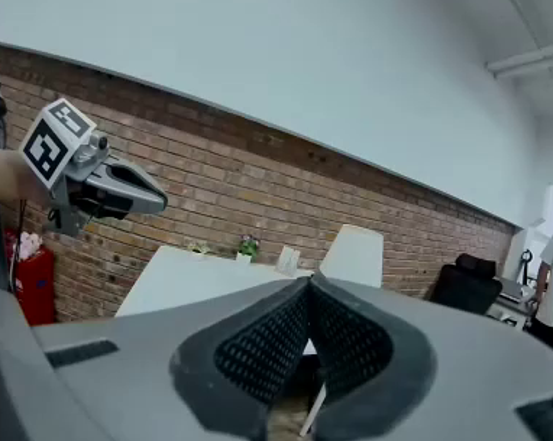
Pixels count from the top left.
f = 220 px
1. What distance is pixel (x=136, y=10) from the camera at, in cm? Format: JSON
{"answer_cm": 61}
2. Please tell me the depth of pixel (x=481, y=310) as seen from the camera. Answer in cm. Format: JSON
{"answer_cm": 119}
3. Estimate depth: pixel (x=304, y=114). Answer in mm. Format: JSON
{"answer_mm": 900}
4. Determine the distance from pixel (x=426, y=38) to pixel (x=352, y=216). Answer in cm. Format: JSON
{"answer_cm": 134}
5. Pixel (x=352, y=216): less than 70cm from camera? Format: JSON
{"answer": false}
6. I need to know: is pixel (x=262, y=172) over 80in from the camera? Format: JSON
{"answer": false}
